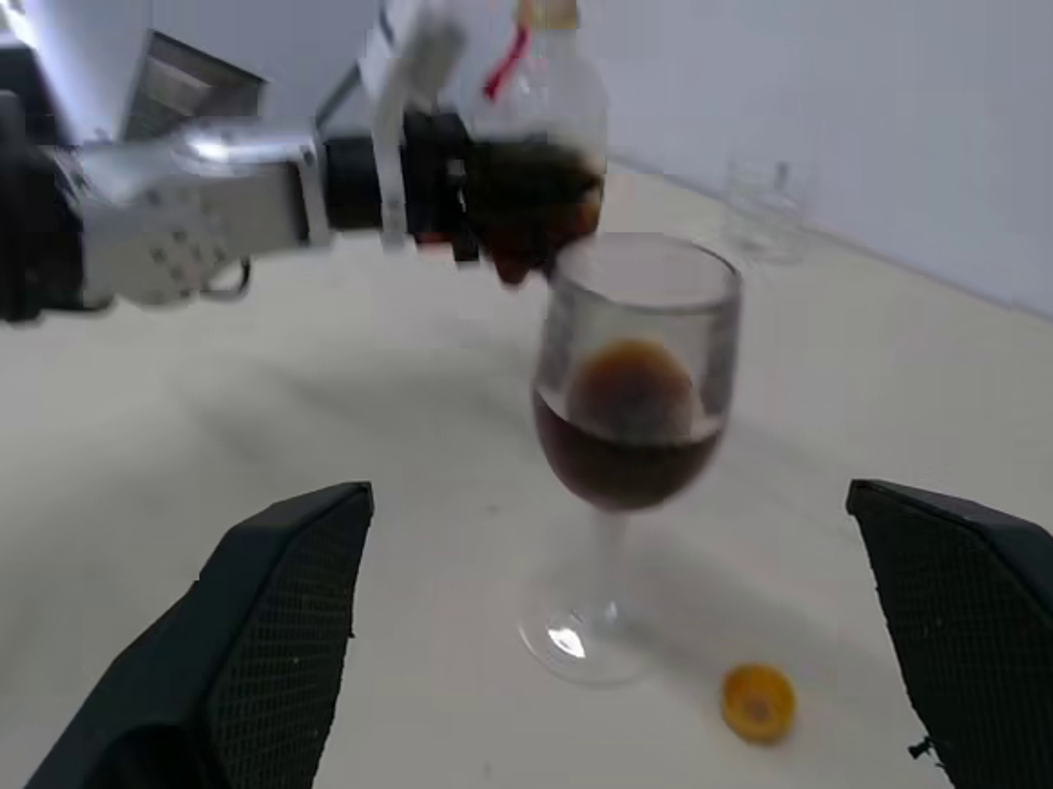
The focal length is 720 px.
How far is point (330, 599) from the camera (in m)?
0.086
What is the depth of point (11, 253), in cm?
28.4
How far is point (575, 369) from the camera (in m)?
0.214
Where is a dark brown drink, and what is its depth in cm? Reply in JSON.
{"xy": [626, 452], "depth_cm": 22.1}
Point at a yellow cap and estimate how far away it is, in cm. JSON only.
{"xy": [758, 702], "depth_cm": 29.4}
